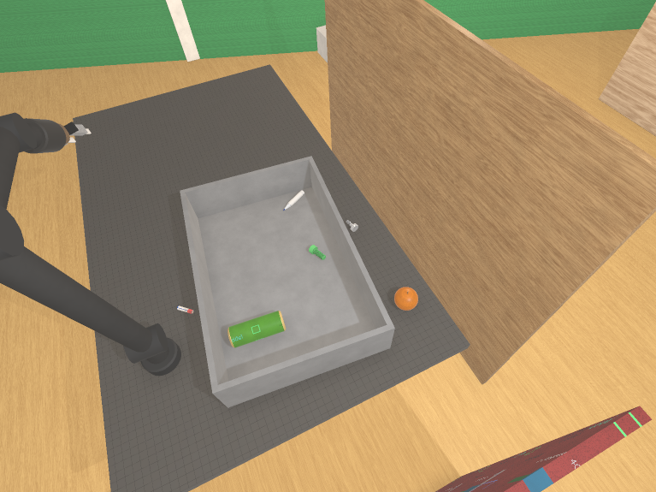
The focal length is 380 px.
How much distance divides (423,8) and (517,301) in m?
0.896

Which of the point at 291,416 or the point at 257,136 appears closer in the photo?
the point at 291,416

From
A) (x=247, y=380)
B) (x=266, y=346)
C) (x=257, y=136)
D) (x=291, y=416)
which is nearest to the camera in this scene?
(x=247, y=380)

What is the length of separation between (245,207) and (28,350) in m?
1.388

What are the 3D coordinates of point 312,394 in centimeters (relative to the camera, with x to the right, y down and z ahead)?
(-3.5, 33.9, 87.3)

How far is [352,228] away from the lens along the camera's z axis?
1125mm

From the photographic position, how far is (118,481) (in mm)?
791

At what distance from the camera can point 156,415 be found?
86.3cm

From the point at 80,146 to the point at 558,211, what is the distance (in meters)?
1.587

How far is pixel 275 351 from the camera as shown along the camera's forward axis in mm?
934

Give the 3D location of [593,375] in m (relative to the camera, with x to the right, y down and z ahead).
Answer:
(1.117, 0.545, 1.590)

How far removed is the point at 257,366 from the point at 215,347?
0.113 metres

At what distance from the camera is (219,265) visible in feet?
3.571

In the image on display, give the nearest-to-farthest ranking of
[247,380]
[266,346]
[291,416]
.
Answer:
1. [247,380]
2. [291,416]
3. [266,346]

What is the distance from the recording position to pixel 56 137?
0.791 m

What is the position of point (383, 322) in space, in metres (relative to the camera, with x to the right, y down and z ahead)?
(0.125, 0.172, 0.858)

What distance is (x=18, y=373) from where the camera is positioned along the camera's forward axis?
67.46 inches

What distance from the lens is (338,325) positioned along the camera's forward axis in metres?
0.965

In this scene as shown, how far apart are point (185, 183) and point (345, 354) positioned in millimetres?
819

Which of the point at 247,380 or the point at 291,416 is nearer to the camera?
the point at 247,380

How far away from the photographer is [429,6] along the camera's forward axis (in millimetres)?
1056

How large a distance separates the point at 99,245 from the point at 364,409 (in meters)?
1.144

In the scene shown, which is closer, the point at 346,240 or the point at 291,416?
the point at 291,416
